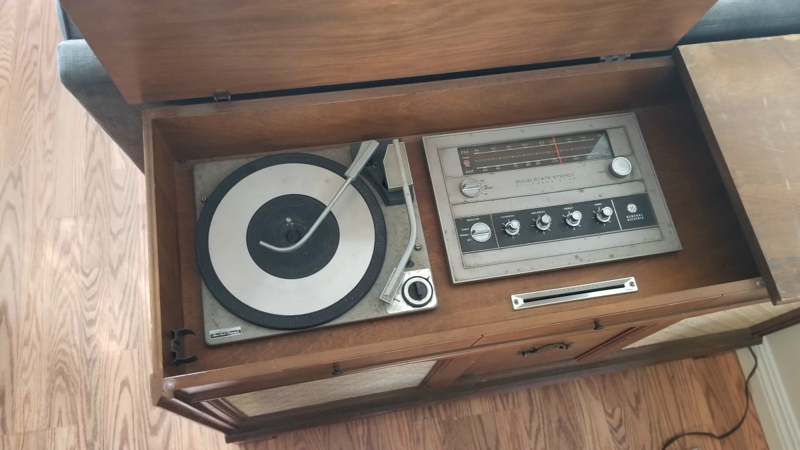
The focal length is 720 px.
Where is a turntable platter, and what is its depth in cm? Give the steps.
Pixel: (281, 224)
Opposite edges: (197, 247), (385, 237)
Span in the image = sqrt((385 - 197)^2 + (247 - 237)^2) = 188 px
Real span ≈ 25.9 cm
Distance from the camera = focal length * real span / span in the image = 720 * 25.9 / 188 = 99.2 cm
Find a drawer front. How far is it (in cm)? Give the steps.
Pixel: (537, 351)
Opposite edges: (464, 371), (624, 329)
Span in the image = sqrt((624 - 464)^2 + (371 - 329)^2) = 165 px
Real span ≈ 25.3 cm
Distance from the camera = focal length * real span / span in the image = 720 * 25.3 / 165 = 110.4 cm
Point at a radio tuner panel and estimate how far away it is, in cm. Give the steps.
Pixel: (548, 197)
Opposite edges: (437, 199), (661, 195)
Span in the image = sqrt((661 - 437)^2 + (199 - 195)^2) = 224 px
Real span ≈ 32.5 cm
Distance from the camera = focal length * real span / span in the image = 720 * 32.5 / 224 = 104.5 cm
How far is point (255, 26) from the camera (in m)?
0.865
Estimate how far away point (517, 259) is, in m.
1.020
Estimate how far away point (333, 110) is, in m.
1.008
